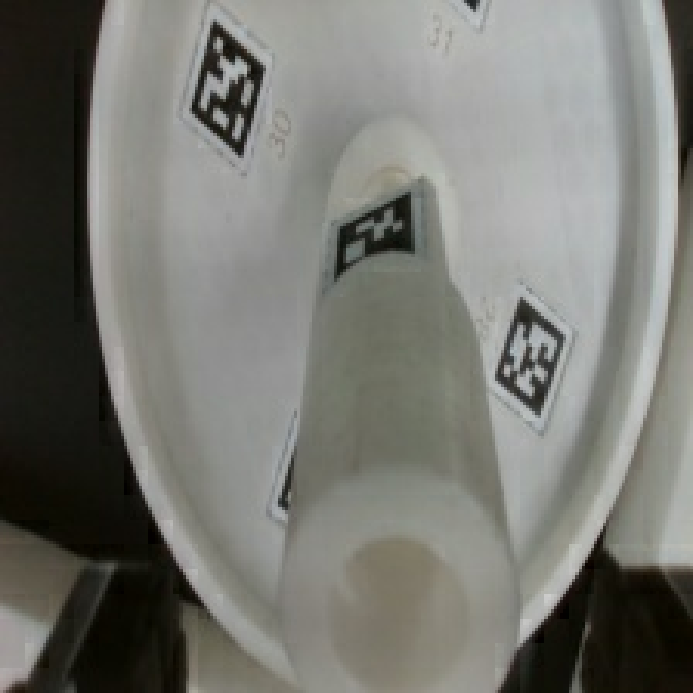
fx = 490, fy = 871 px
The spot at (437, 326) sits 3.8 in from the camera.
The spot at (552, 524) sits 7.4 in from the camera.
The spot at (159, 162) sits 6.9 in from the camera.
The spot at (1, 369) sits 7.2 in from the camera.
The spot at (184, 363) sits 7.2 in from the camera.
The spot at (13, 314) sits 7.2 in from the camera.
